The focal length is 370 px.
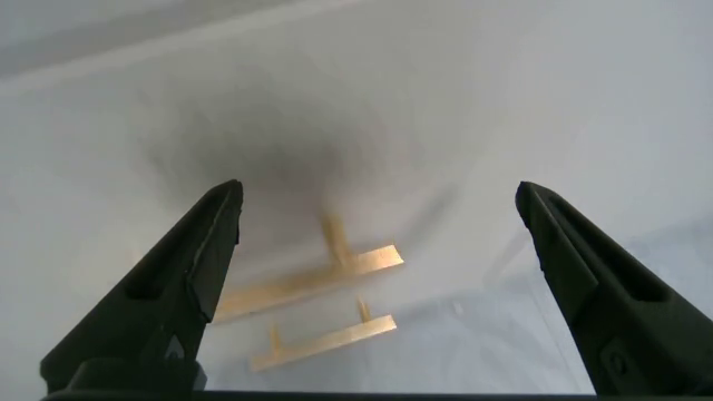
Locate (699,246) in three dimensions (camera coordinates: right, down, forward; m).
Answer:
(0.562, 0.078, 0.585)

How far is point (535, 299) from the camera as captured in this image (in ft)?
1.888

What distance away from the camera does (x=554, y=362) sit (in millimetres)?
536

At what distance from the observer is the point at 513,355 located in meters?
0.545

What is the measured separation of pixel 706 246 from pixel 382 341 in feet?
1.791

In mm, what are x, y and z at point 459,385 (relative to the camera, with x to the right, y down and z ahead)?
(155, 270, 524)

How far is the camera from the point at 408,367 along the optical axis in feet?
1.817

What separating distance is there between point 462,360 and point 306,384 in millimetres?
239

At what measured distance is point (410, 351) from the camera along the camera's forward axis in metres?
0.562

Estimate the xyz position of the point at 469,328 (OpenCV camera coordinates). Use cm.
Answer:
(18.3, 20.1, 56.7)

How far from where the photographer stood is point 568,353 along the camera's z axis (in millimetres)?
539

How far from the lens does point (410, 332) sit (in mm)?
573

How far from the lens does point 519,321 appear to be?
22.22 inches

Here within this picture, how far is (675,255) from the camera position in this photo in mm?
582
